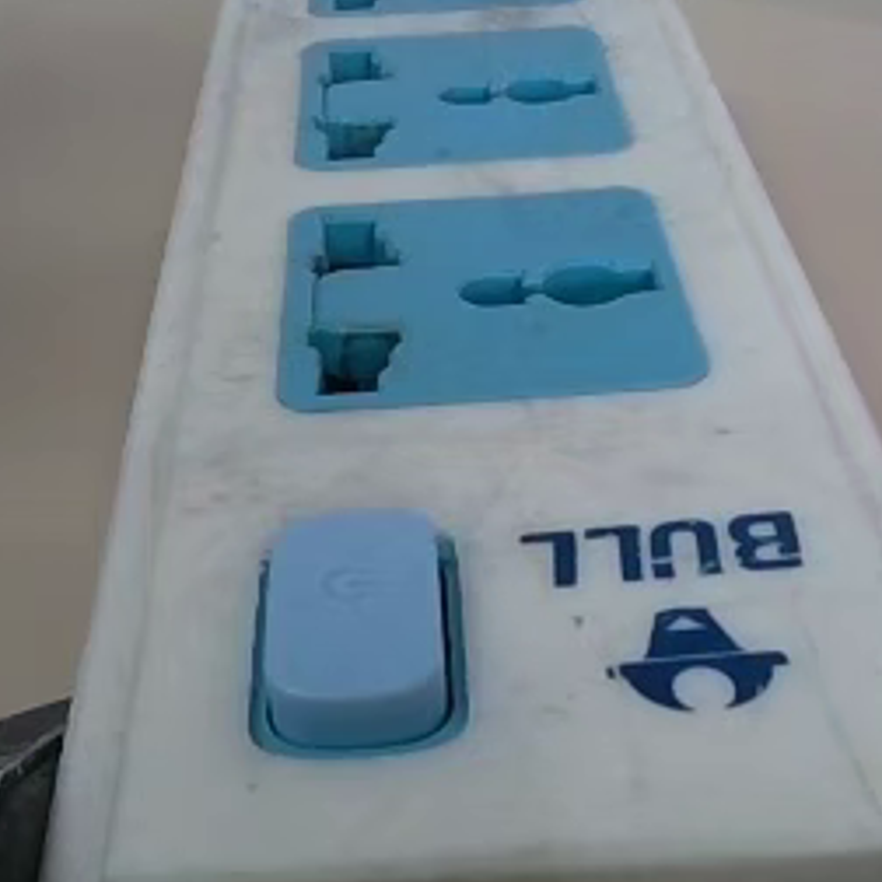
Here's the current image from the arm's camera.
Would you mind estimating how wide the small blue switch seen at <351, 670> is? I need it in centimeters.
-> 1.0 centimeters
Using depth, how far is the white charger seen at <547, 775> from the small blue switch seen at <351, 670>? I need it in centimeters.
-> 1.2 centimeters
